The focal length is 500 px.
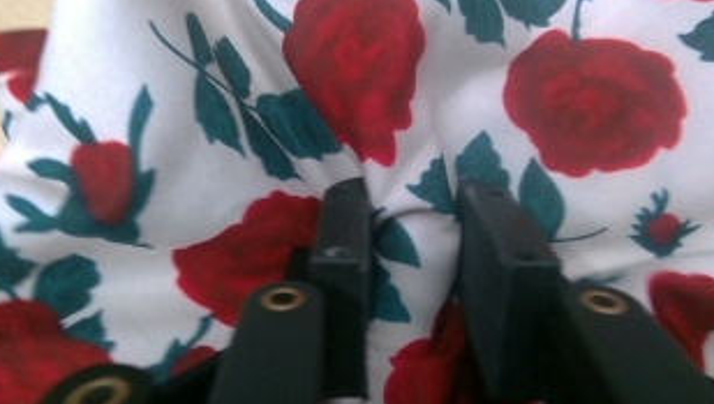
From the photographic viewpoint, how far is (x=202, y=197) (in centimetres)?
9.7

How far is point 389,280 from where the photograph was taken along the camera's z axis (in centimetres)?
9.2

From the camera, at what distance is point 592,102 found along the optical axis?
3.98 inches

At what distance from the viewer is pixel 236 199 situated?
9.9 centimetres

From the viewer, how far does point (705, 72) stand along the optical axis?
3.96 inches

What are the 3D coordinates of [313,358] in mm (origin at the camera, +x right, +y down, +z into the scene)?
(-5, 18, 58)

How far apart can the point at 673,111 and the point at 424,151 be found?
5.1 centimetres

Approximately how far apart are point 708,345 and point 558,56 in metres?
0.063

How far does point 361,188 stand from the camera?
0.318 ft

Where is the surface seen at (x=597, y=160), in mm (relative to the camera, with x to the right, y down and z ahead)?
(47, -8, 98)

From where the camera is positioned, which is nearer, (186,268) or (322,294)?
(322,294)

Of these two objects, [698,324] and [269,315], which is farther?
[698,324]

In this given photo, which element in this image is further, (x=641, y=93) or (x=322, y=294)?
(x=641, y=93)

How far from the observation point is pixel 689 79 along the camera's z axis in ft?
0.331

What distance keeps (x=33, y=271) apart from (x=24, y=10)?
0.087 m

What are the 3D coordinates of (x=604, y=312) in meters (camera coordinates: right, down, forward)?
(0.032, 0.014, 0.065)

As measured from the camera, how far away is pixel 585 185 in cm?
9.7

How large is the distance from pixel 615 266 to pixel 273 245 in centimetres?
6.6

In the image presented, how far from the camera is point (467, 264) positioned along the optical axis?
88 millimetres

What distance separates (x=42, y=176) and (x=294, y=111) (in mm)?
48

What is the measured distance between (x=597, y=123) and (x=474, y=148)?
1.00 inches
